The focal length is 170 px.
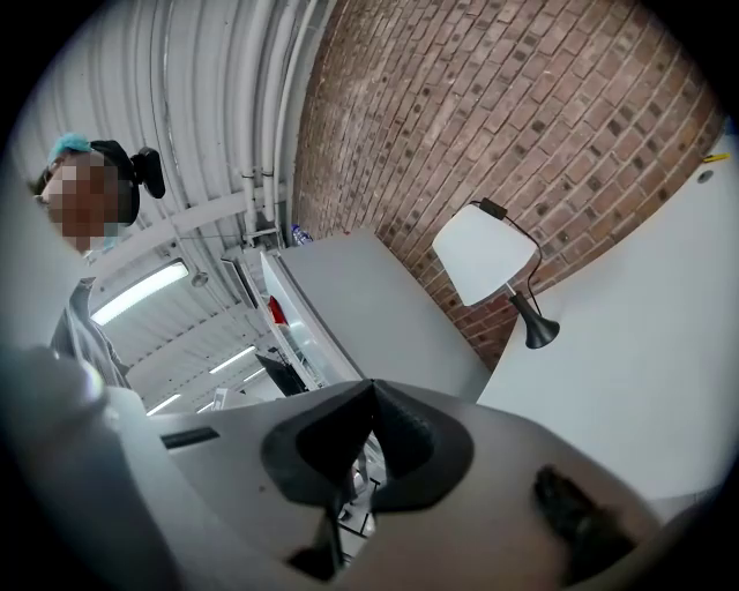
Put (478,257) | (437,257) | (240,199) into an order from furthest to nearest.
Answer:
(240,199) → (437,257) → (478,257)

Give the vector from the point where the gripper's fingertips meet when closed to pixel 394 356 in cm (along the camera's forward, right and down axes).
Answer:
(50.3, 9.0, 17.4)

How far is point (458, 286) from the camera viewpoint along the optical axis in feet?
1.297

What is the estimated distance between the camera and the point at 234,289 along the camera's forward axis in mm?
2508

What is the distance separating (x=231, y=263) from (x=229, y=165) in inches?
42.69

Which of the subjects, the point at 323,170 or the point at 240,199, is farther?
the point at 240,199

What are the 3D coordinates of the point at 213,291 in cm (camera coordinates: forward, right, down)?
(216.8, -247.3, -3.8)

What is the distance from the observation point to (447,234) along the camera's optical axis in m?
0.362

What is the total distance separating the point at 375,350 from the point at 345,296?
23.2 centimetres

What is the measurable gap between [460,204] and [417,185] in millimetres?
217

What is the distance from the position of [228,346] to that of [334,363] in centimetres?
476.1

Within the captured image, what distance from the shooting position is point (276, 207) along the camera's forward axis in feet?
4.928

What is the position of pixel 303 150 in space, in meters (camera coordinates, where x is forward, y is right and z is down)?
(1.135, -0.560, -1.174)

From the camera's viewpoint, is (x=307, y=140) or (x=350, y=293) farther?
(x=307, y=140)

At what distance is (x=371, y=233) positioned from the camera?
92.3 centimetres

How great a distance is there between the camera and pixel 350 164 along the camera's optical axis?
898 millimetres

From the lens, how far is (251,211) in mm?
1354

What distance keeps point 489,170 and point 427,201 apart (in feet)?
0.934

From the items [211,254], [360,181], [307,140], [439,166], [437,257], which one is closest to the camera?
[439,166]

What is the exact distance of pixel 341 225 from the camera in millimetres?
1220

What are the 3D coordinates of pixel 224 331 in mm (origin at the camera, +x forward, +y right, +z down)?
(3043, -3149, 816)

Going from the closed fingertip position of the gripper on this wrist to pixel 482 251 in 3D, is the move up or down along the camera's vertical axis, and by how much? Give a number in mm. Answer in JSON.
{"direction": "up", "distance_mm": 140}

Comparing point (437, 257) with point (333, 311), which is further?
point (437, 257)

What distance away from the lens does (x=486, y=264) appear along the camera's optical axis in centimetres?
30.9

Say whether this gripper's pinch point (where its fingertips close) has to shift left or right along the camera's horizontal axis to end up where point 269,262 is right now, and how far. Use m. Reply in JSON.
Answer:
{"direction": "left", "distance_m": 0.378}

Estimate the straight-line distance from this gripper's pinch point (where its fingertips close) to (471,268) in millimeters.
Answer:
332

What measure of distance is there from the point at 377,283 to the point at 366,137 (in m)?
0.776
